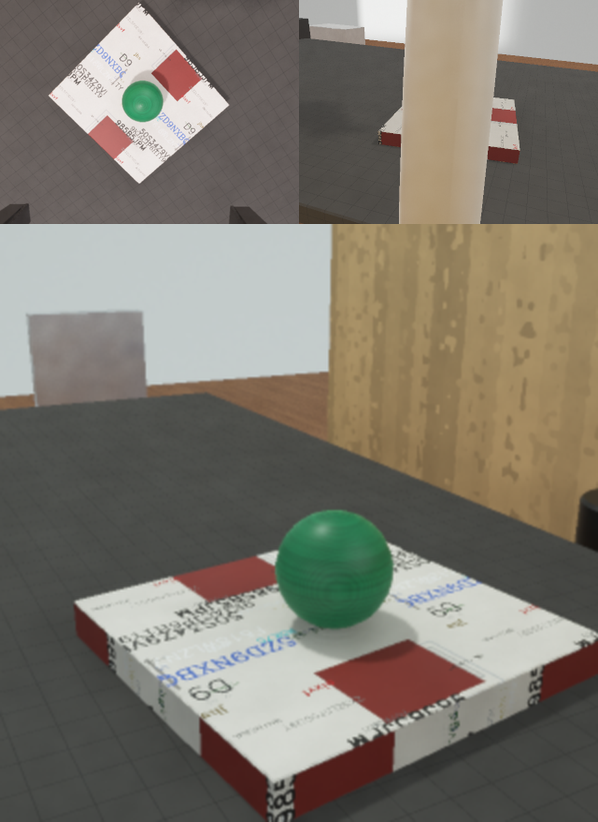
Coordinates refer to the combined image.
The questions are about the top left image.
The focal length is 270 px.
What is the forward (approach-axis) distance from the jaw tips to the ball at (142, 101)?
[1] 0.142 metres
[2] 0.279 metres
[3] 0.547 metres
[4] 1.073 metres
2

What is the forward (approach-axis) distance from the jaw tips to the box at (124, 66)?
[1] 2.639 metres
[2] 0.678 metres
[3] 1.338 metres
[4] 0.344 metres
4

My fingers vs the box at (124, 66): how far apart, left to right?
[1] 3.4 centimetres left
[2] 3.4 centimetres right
1

